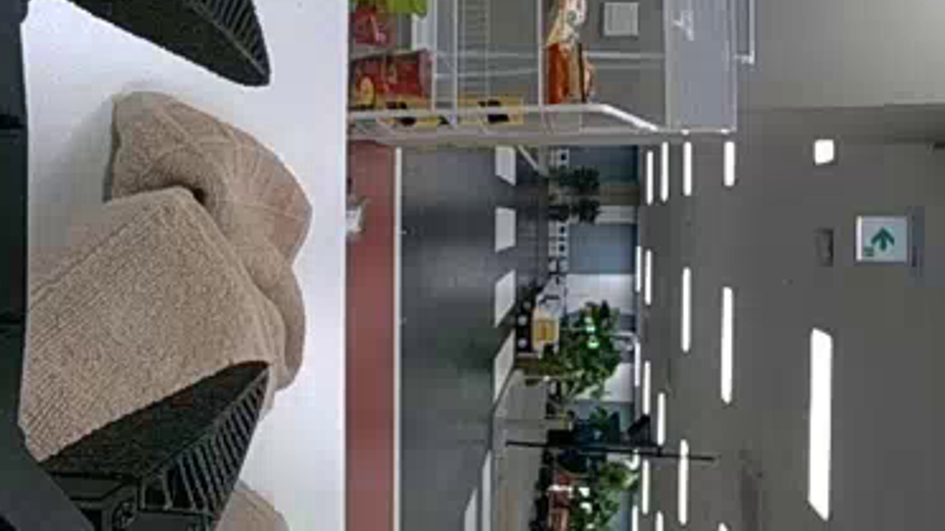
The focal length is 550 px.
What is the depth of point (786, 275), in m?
4.530
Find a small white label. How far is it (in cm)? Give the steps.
Pixel: (882, 245)
Edge pixels: (882, 217), (882, 262)
Apparent size = 262 - 217 = 45 px
Real size ≈ 23.1 cm
Distance = focal length · real size / apparent size = 550 · 23.1 / 45 = 282.3 cm
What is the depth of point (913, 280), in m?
2.794
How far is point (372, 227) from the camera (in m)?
2.804
